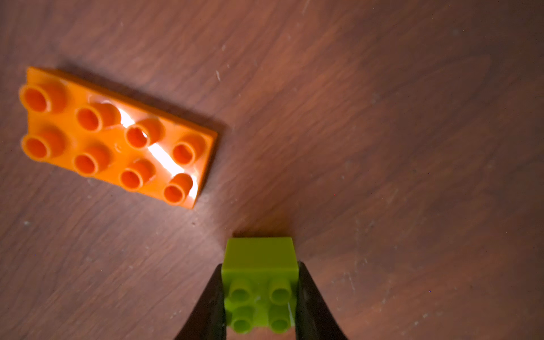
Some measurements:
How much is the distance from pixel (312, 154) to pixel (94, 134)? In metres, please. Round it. 0.09 m
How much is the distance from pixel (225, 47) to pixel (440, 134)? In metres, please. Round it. 0.10 m
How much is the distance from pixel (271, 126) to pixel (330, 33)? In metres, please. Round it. 0.04 m
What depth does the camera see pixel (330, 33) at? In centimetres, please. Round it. 7 cm
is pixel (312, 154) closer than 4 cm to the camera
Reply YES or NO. NO
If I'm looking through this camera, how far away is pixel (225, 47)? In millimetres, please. 73 mm
